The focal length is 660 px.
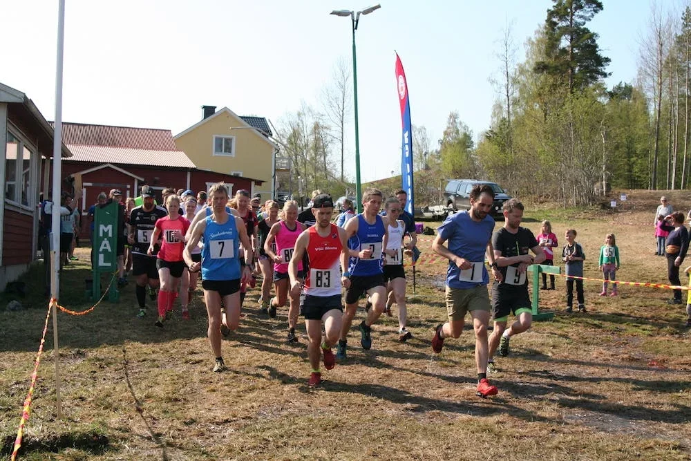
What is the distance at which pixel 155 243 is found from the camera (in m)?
9.46

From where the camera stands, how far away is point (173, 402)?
597 centimetres

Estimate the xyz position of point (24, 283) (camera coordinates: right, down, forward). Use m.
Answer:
(-6.55, 1.07, 13.38)

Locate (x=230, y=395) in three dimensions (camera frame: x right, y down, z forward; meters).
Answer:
(-1.09, 1.57, 6.23)

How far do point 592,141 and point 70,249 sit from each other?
28714 millimetres

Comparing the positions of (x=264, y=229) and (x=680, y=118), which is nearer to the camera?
(x=264, y=229)

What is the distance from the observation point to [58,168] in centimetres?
1187

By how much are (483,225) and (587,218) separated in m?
26.5

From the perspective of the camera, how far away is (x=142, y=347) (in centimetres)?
832

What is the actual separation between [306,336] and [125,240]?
18.5ft

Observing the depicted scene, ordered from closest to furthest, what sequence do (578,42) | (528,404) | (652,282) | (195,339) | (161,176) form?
1. (528,404)
2. (195,339)
3. (652,282)
4. (161,176)
5. (578,42)

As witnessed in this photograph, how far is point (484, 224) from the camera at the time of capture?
6.77 meters

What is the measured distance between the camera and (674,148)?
4509cm

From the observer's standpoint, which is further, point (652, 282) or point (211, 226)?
point (652, 282)

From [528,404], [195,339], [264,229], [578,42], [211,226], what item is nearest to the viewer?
[528,404]

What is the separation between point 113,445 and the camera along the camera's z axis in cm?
473

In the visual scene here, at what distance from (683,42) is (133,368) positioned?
43905 mm

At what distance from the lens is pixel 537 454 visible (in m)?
4.72

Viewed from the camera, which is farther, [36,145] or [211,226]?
[36,145]

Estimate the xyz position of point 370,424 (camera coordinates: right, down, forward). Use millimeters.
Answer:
(206, 1590, 5363)

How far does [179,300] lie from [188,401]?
6.65 metres

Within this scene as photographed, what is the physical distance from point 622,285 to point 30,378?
1261 cm

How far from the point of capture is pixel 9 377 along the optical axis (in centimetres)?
659
